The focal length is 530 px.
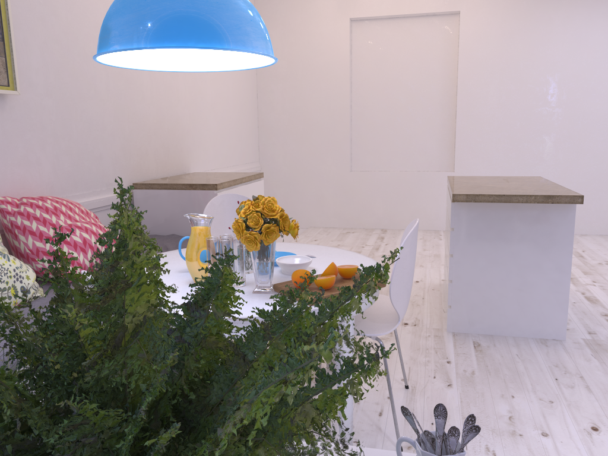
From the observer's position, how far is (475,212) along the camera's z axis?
9.78 ft

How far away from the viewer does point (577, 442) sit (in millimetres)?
2016

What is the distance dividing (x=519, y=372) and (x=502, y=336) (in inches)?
18.3

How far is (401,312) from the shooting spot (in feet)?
6.73

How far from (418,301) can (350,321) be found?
1994mm

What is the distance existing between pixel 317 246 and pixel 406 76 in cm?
422

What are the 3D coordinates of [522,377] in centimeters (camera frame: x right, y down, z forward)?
(106, 72, 255)

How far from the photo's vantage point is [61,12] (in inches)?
122

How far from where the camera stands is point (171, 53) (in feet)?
6.22

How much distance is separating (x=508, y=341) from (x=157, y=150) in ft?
9.57

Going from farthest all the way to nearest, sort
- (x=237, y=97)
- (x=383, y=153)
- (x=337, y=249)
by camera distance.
(x=383, y=153) > (x=237, y=97) > (x=337, y=249)

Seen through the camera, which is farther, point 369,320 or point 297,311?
point 369,320

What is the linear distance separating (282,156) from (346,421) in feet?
16.4

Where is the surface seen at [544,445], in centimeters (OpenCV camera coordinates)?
(91, 83, 200)

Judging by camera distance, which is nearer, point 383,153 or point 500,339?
point 500,339

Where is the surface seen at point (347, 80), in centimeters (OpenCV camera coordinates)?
(52, -175, 624)

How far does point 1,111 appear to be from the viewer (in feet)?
8.80

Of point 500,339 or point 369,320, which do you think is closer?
point 369,320

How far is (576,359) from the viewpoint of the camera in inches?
108

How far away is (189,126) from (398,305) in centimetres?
330

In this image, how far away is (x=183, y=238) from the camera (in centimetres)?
210

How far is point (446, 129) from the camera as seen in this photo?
620cm

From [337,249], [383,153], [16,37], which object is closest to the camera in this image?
[337,249]
